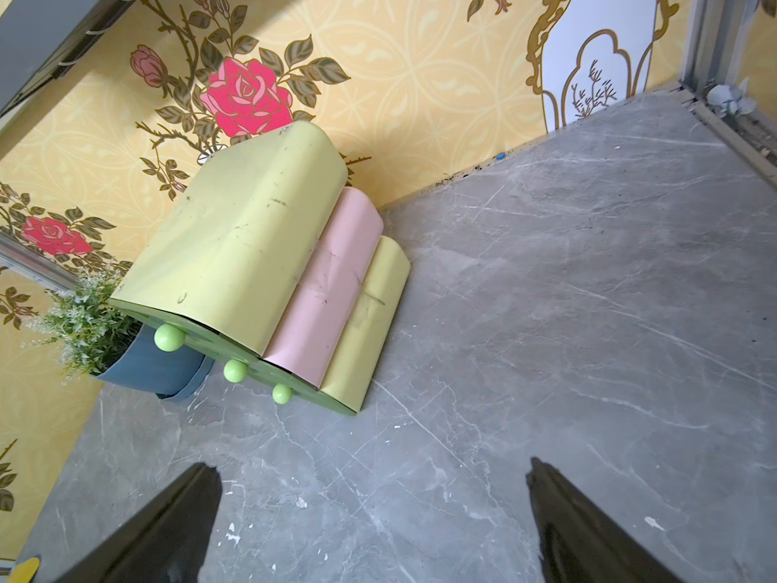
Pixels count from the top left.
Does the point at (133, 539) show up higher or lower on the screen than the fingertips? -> lower
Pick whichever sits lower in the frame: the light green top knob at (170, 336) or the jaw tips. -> the jaw tips
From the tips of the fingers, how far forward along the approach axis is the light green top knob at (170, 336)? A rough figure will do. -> 21 centimetres
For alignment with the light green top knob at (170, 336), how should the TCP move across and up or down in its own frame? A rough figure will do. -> left: 19 centimetres, down: 9 centimetres
